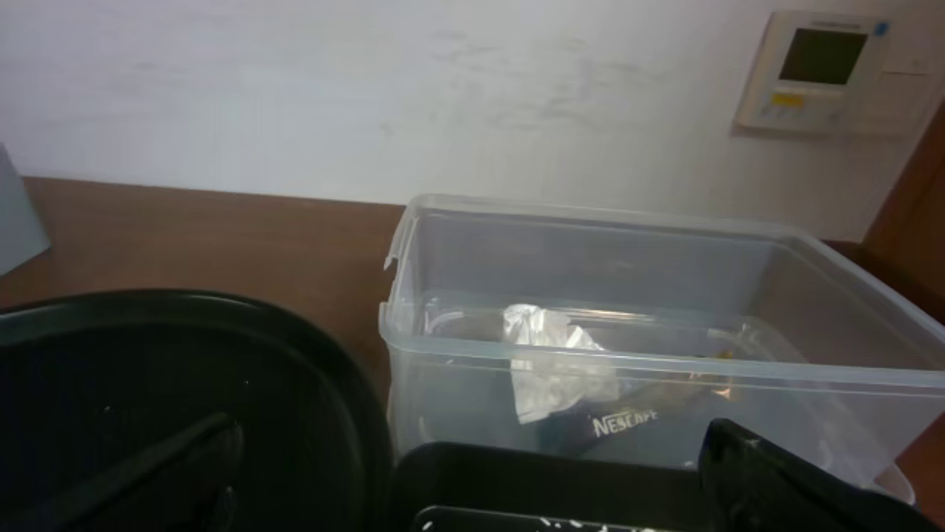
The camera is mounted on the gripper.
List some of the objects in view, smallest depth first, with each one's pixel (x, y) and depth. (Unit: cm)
clear plastic container: [768, 330], 41.0 cm
white wall thermostat: [811, 70], 53.8 cm

